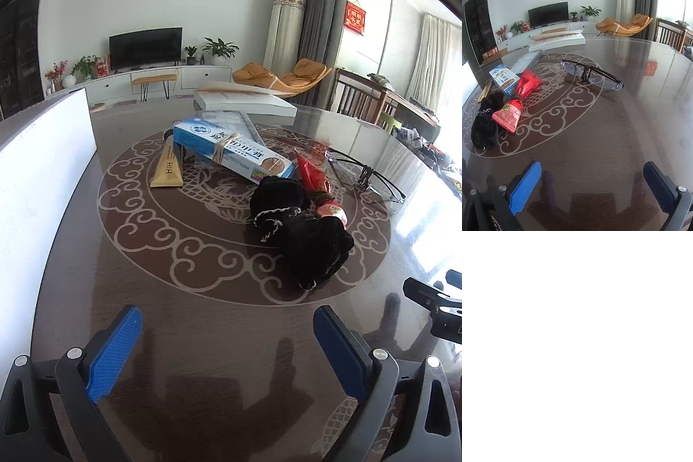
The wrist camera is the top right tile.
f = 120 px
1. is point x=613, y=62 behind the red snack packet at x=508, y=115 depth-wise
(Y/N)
Y.
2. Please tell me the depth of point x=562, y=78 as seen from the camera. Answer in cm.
It's roughly 23.3 cm from the lens.
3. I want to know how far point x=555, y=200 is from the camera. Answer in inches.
Around 3.8 in.
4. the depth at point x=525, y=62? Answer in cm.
Roughly 29.9 cm.
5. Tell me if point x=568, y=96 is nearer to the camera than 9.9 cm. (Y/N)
N.
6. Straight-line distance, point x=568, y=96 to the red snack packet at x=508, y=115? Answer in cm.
About 9.8 cm.
